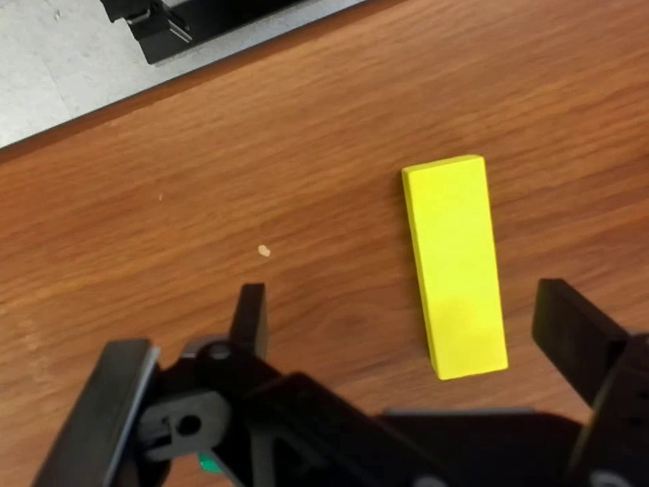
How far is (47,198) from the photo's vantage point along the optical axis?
0.209 m

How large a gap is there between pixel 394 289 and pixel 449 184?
0.054 meters

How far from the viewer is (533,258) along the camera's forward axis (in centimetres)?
21.8

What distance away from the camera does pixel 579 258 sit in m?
0.218

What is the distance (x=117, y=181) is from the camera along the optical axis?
20.8 centimetres

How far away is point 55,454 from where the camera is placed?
0.270 feet

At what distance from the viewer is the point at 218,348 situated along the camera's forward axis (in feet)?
0.372

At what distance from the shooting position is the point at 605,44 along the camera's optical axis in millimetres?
195

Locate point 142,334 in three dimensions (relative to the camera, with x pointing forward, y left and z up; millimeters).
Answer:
(225, 83, -42)

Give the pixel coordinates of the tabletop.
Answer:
[123,257]

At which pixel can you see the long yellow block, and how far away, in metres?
(457,270), 0.202 metres

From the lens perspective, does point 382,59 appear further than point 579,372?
Yes

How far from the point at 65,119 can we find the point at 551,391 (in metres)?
0.980

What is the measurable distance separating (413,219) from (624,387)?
11.5 cm

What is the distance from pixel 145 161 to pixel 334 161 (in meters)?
0.079

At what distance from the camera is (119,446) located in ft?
0.276

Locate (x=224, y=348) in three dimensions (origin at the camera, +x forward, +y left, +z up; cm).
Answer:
(11.4, 2.3, -2.4)

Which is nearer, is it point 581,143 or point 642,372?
point 642,372
